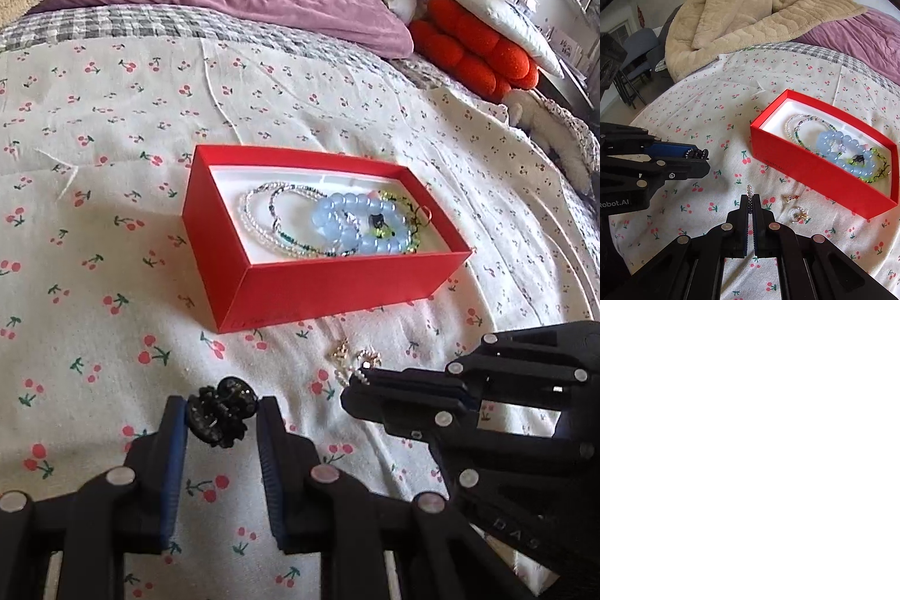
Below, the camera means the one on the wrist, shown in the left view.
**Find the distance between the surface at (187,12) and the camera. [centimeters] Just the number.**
36.9

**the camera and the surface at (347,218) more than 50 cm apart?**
no

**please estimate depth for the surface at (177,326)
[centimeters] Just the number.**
16.7

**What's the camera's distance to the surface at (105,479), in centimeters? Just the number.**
6.5

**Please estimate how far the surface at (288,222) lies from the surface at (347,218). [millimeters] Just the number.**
47

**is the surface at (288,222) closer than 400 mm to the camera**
yes

